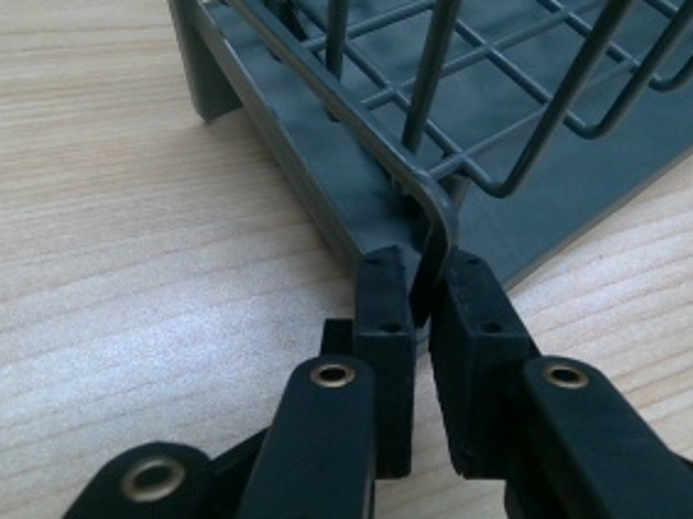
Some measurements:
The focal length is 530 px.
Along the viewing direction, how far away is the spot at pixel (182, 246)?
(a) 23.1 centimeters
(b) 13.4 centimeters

b

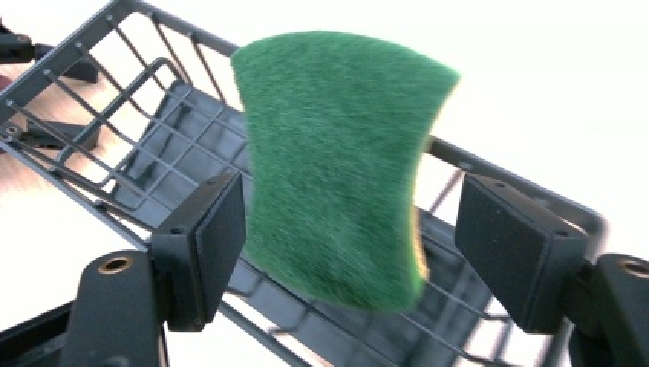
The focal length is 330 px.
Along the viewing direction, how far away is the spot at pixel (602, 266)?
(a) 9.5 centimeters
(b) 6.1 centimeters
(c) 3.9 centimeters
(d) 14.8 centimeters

b

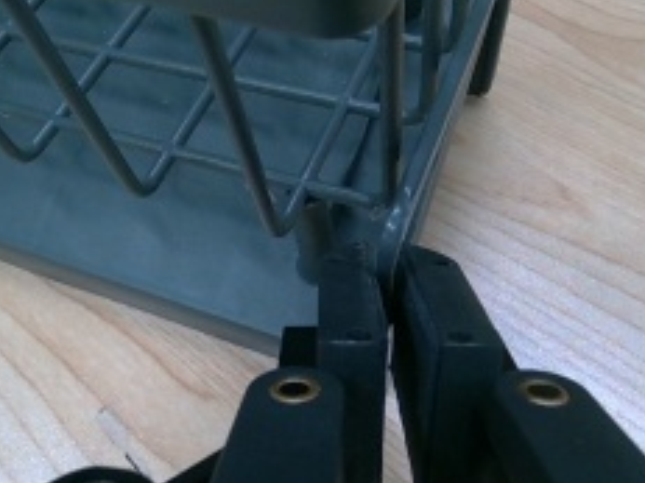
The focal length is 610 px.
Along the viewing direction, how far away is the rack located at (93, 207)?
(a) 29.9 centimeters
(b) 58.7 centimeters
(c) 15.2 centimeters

c

